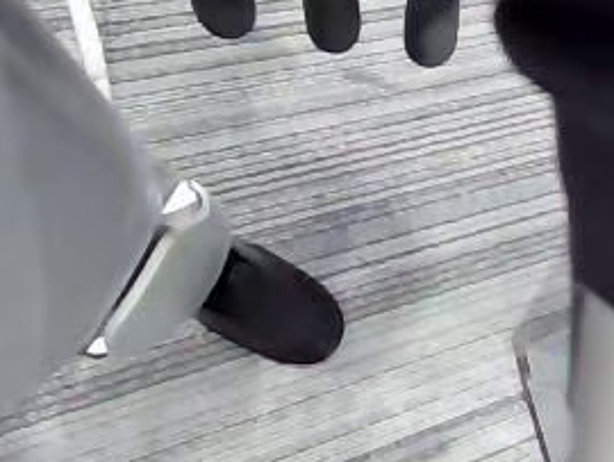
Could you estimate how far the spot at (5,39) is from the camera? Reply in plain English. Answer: The camera is 5.2 inches from the spot at (5,39).
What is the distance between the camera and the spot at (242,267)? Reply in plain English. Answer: I'd estimate 19.4 inches.
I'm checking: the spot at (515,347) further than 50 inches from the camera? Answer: nope
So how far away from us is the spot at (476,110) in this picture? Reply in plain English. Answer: 22.5 inches from the camera.
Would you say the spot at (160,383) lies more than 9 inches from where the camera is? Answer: yep
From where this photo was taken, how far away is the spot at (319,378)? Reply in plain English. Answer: About 21.5 inches.
